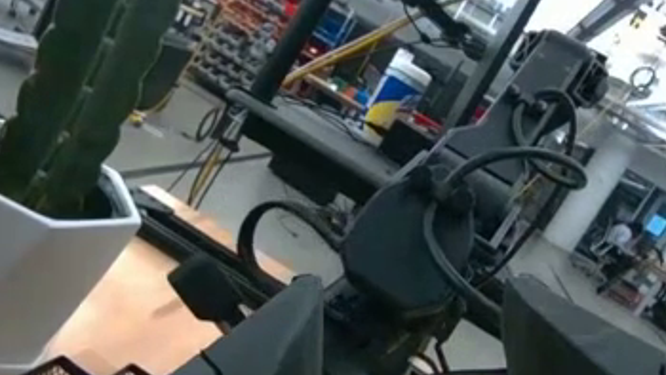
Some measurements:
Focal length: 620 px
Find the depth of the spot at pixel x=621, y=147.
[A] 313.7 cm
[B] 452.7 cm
B
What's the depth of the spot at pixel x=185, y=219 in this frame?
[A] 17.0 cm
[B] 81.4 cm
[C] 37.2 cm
B
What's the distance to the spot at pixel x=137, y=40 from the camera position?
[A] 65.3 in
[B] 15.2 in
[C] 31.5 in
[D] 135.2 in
B
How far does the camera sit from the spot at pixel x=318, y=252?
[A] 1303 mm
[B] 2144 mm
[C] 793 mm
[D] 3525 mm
D
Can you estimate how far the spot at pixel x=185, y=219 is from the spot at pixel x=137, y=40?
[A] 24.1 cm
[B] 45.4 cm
B
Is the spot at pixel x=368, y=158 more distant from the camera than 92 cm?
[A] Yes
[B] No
A
